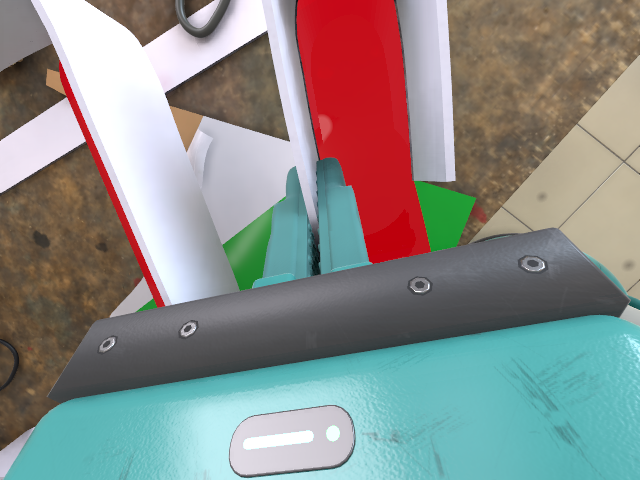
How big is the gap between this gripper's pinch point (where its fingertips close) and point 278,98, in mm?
116

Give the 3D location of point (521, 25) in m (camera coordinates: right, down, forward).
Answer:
(0.137, -0.146, 0.205)

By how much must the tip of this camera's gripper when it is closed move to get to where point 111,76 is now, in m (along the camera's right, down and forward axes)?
(-0.087, -0.040, -0.021)

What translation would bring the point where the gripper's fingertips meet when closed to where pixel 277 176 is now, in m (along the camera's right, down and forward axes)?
(-0.032, -0.020, 0.086)

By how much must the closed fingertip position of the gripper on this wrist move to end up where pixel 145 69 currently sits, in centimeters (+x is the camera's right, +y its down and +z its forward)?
(-8.9, -5.8, 0.6)

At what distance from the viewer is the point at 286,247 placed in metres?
0.099

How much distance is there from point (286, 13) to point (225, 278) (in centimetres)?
13.3

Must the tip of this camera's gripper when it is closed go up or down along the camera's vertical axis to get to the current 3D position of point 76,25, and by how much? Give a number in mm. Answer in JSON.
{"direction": "up", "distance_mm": 54}

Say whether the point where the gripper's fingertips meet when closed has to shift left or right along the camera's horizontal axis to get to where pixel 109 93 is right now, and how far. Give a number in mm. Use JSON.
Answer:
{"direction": "left", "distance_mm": 86}

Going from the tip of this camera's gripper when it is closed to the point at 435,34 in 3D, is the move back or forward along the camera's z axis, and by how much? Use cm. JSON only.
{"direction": "back", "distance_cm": 5.2}

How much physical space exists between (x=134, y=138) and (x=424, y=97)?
12.4 cm

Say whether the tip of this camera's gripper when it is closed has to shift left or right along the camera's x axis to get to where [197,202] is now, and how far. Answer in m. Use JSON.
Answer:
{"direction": "left", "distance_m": 0.067}

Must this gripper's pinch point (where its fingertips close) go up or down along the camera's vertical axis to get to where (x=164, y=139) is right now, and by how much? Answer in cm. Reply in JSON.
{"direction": "up", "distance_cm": 2.1}

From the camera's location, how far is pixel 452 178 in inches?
4.06

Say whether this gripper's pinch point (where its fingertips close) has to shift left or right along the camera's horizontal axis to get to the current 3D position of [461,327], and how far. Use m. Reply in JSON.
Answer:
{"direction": "right", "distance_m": 0.025}

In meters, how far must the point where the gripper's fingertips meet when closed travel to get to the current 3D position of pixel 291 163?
0.091

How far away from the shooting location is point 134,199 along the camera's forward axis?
0.121 meters

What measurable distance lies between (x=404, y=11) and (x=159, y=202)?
0.452 feet

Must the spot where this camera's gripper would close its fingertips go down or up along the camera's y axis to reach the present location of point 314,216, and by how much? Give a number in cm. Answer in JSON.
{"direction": "down", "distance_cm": 2.1}

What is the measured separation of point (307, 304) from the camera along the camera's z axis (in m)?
0.063
